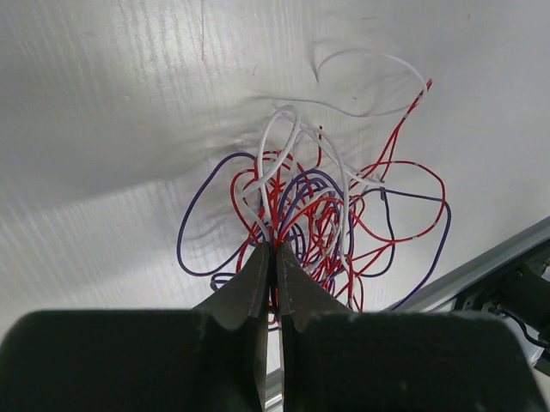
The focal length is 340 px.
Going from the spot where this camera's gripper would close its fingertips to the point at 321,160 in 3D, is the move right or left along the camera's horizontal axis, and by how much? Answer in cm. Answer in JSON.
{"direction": "right", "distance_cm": 3.0}

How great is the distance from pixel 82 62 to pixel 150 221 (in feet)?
0.264

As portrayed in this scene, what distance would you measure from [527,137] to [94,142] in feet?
1.221

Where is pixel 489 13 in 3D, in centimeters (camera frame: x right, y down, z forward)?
(14.5, -13.5, 22.8)

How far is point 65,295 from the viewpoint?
0.581 feet

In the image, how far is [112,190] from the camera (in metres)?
0.164

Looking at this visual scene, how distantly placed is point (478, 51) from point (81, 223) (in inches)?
11.01

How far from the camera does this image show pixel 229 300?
0.274 feet

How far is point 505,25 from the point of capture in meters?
0.240

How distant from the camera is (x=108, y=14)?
13.2 centimetres

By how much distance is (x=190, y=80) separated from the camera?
0.518 ft

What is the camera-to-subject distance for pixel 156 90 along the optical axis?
15.3 centimetres

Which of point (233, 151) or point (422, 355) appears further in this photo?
point (233, 151)

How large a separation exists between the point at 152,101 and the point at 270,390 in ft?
0.905

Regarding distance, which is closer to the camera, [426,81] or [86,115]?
[86,115]

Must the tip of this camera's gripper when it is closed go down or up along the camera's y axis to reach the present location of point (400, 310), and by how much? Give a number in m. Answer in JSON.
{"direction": "down", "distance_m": 0.092}

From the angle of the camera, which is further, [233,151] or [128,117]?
[233,151]

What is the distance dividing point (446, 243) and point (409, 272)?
52mm

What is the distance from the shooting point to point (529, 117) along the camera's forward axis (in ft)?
1.018

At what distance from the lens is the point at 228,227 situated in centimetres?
20.7

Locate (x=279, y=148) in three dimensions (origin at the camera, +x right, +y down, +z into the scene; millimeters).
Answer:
(1, -37, 198)

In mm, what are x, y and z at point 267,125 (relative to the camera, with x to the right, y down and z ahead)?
(-5, -45, 178)

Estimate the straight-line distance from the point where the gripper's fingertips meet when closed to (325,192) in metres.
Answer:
0.074

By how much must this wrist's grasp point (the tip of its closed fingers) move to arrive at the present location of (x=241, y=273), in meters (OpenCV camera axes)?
(-0.009, 0.002, -0.044)

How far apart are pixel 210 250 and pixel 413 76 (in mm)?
174

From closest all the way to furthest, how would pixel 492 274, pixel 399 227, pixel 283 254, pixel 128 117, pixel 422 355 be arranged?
pixel 422 355 → pixel 283 254 → pixel 128 117 → pixel 399 227 → pixel 492 274

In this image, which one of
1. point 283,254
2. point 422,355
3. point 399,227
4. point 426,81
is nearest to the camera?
point 422,355
